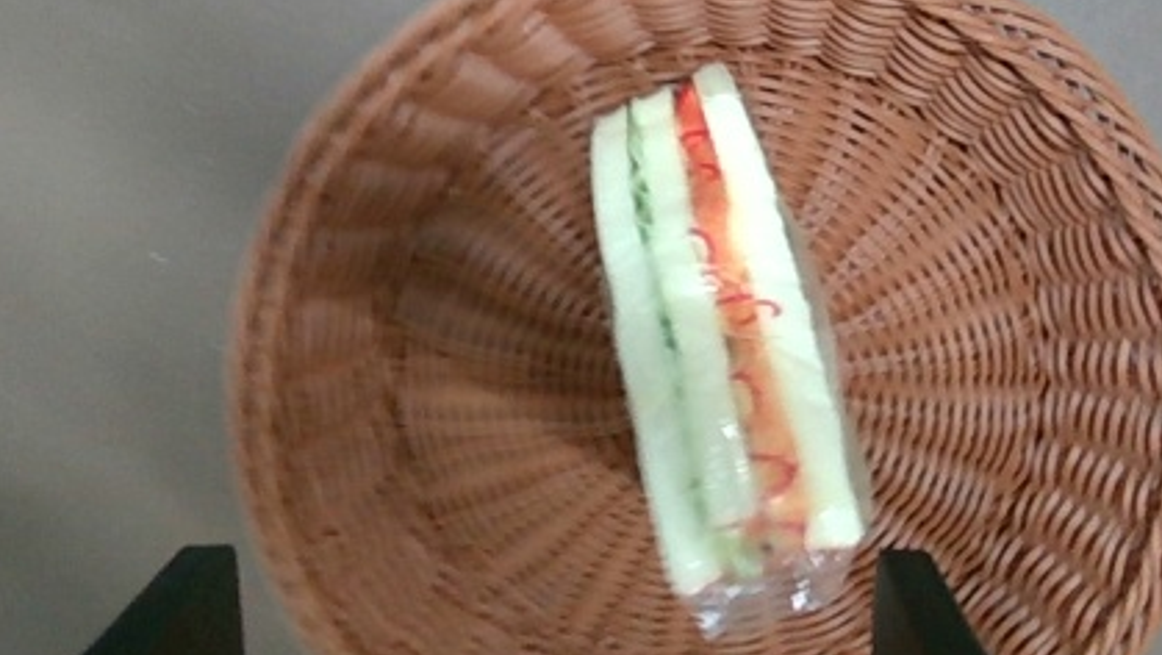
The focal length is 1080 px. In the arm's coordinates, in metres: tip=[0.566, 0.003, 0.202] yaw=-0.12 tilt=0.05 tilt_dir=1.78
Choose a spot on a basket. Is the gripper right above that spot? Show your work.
Basket: pixel (436, 467)
Going straight down, the gripper lands at: (614, 309)
Gap right in the image ≈ -0.062 m
Gap up in the image ≈ -0.055 m
Image right, in the arm's axes = (cos(yaw), sin(yaw)) = (cos(-0.12), sin(-0.12)) = (0.993, -0.120)
Image up, in the arm's axes = (-sin(yaw), cos(yaw)) = (0.120, 0.993)
Move = gap right × image right + gap up × image up = -0.062 × (0.993, -0.120) + (-0.055) × (0.120, 0.993) = (-0.068, -0.047) m
Target = tip + move = (0.566, 0.003) + (-0.068, -0.047) = (0.498, -0.044) m
Distance to move = √((-0.068)² + (-0.047)²) = 0.083 m
Lined up (within 0.02 m)? 0.083 ≥ 0.02, so no
